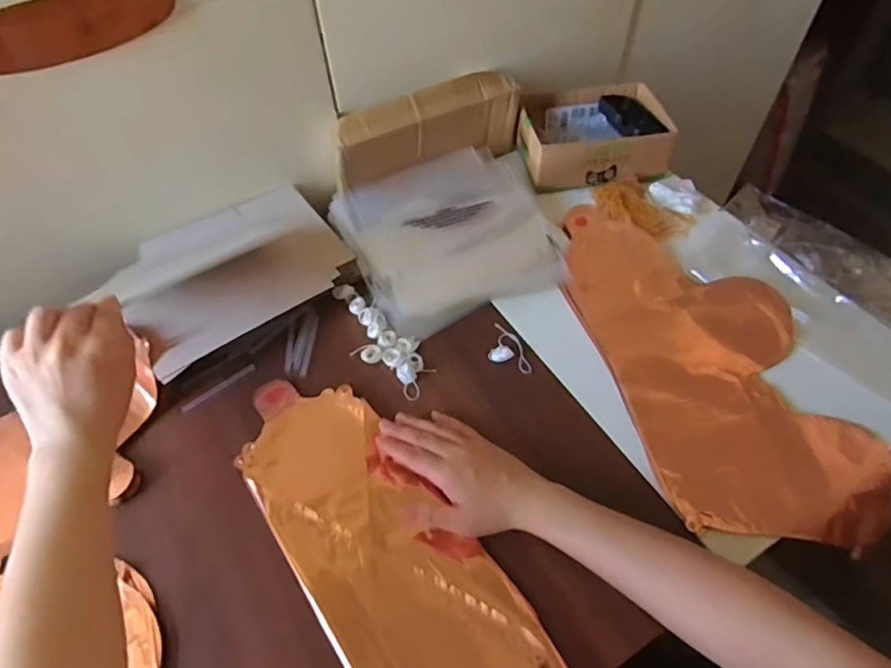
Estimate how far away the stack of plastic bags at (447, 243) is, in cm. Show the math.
Opposite edges: (374, 303), (559, 229)
Actual size ~ 24.4 cm
Apparent size = sqrt((559 - 374)**2 + (303 - 229)**2) = 199 px
Focal length ~ 540 px
Depth = focal length * actual size / apparent size = 540 * 24.4 / 199 = 66.2 cm
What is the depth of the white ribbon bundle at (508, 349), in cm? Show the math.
Opposite edges: (487, 353), (532, 370)
Actual size ~ 5.1 cm
Apparent size = sqrt((532 - 487)**2 + (370 - 353)**2) = 48 px
Depth = focal length * actual size / apparent size = 540 * 5.1 / 48 = 57.4 cm
